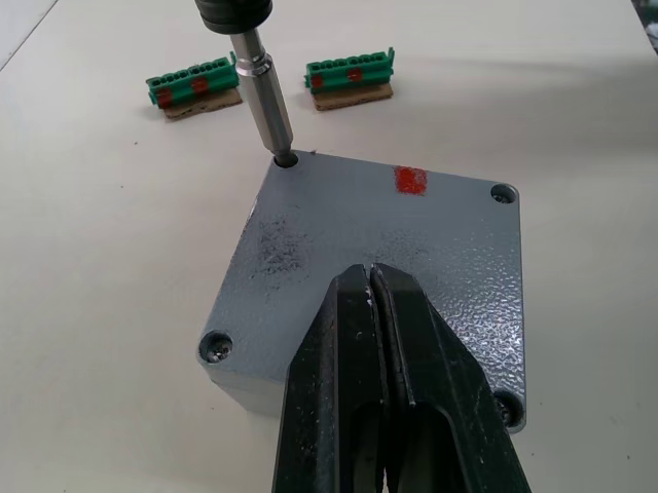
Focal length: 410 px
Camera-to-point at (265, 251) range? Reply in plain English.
The camera sees the point at (265, 251) at a depth of 10.5 centimeters.

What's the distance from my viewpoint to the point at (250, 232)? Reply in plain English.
The point at (250, 232) appears at a camera distance of 10.8 centimeters.

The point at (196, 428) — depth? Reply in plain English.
From where the picture was taken, the point at (196, 428) is about 12.7 centimeters away.

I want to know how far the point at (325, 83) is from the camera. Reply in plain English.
The distance between the lens and the point at (325, 83) is 20.3 centimeters.

